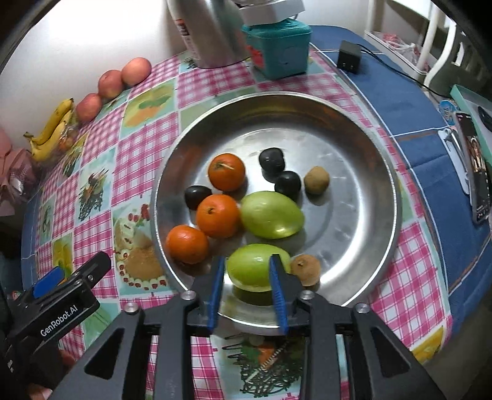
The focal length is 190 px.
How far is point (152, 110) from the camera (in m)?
0.25
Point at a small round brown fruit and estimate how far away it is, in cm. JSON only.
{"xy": [306, 267], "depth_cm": 13.4}
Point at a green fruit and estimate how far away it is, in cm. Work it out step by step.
Location: (269, 214)
Endpoints: (240, 215), (303, 215)
Apparent size = 303 - 240 = 63 px
Real size ≈ 4.9 cm
Distance = focal length × real size / apparent size = 190 × 4.9 / 63 = 14.8 cm
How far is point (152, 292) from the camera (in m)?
0.17
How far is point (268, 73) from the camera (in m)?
0.21
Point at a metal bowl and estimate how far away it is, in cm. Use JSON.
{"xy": [351, 230], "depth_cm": 15.3}
